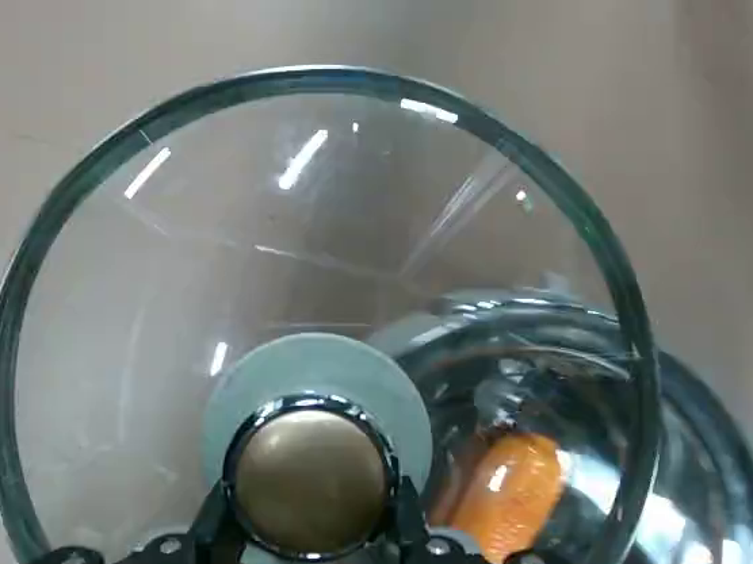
Question: Need depth of the lid at column 276, row 203 from the camera. Reply in plain English.
Answer: Looks like 14 inches.

Question: How much distance separates the camera from the round metal knob at column 309, row 483? Reply in plain English.
Answer: About 5 inches.

Question: Could you tell me whether the round metal knob at column 309, row 483 would fit into a gap 0.6 inches wide?
Answer: no

